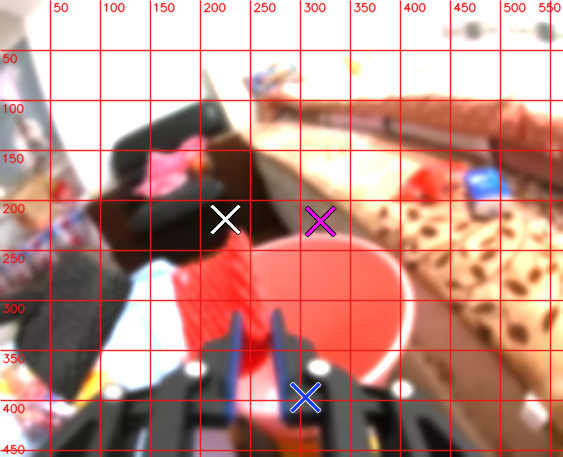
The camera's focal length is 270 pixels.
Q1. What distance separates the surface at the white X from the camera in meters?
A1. About 1.365 metres.

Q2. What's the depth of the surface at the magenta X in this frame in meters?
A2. About 0.671 metres.

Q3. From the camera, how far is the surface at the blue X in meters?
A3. About 0.068 metres.

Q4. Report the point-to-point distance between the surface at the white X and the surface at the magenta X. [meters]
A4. About 0.795 metres.

